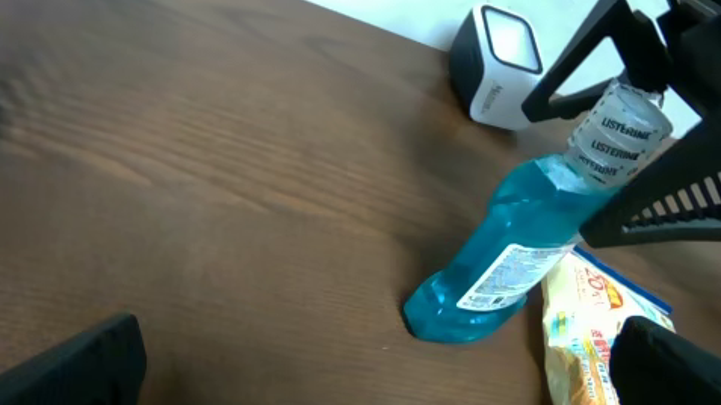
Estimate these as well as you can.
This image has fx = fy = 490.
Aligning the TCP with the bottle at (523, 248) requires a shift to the right.
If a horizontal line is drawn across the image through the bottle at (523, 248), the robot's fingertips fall below it.
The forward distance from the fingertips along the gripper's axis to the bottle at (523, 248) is 4.8 in.
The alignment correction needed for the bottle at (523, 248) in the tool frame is 2.8 in right and 2.5 in down.
